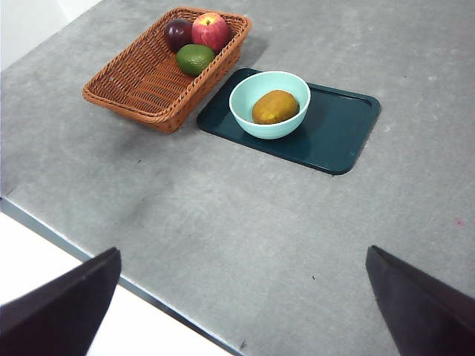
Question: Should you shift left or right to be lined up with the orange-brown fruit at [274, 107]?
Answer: The answer is right.

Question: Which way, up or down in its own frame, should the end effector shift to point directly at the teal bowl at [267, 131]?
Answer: In the tool frame, pointing straight at the teal bowl at [267, 131] requires the gripper to move down.

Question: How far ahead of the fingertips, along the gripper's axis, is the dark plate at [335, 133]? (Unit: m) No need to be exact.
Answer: 0.39 meters from the fingertips.

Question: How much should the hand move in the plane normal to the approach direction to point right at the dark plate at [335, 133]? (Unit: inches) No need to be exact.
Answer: The in-plane displacement from the gripper axis to the dark plate at [335, 133] amounts to 5 inches to the right and 2 inches down.

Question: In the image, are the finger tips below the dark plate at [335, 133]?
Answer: Yes.

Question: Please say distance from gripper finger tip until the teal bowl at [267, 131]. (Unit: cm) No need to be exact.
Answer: My estimate: 37 centimeters.

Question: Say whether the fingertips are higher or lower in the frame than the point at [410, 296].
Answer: The fingertips are higher in the frame.

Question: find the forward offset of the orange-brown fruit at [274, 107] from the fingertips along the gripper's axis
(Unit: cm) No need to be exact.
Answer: 40 centimeters from the fingertips.

